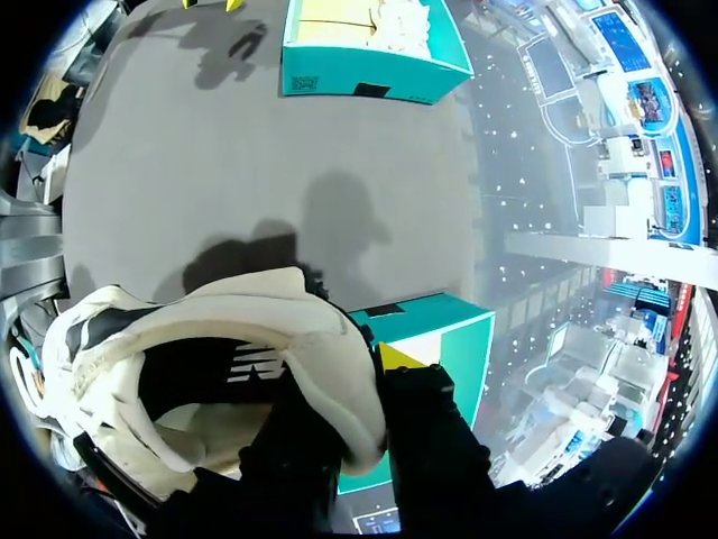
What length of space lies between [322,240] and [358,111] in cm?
24.3

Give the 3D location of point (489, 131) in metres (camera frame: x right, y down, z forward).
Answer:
(0.300, -0.304, 0.455)

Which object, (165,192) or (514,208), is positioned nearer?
(165,192)

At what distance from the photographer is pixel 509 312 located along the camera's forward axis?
53.1 cm

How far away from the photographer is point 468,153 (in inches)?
17.43

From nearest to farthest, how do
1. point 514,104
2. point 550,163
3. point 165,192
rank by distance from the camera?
point 165,192
point 514,104
point 550,163

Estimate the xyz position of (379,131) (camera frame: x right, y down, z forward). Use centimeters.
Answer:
(2.8, -22.9, 38.7)

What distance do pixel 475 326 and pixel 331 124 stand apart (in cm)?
42.6

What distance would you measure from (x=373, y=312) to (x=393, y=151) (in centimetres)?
28.8

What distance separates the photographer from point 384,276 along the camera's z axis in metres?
0.420

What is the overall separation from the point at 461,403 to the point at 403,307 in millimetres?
256

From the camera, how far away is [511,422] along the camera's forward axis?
65.7 centimetres

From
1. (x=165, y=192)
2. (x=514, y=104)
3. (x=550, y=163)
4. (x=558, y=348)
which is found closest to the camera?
(x=165, y=192)

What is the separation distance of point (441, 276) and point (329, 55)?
0.431m

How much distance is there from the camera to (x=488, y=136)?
0.455 m

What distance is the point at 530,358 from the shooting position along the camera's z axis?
0.601 meters

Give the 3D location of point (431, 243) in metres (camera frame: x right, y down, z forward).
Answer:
(0.127, -0.030, 0.439)

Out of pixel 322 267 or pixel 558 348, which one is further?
pixel 558 348

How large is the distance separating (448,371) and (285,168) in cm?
49.9

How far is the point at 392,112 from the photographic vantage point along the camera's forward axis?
1.275 ft

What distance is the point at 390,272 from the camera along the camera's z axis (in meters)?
0.423

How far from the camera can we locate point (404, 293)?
0.435 meters
